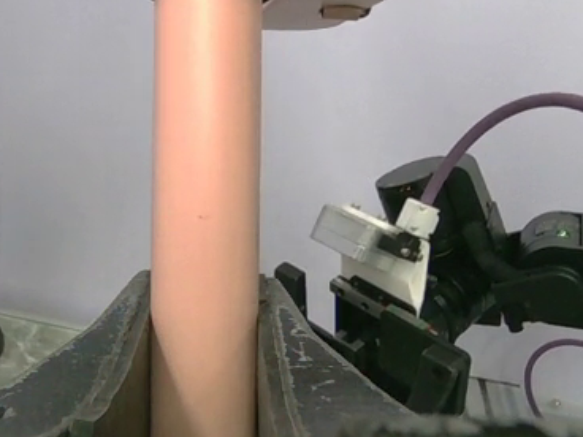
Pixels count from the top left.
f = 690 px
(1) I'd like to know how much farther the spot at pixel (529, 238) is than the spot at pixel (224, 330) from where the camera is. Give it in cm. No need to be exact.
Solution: Around 36 cm deeper.
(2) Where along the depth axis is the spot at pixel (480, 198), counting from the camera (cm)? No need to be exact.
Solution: 47 cm from the camera.
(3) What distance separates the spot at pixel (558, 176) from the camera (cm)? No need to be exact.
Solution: I'd estimate 74 cm.
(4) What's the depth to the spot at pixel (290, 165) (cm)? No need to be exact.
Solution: 76 cm.
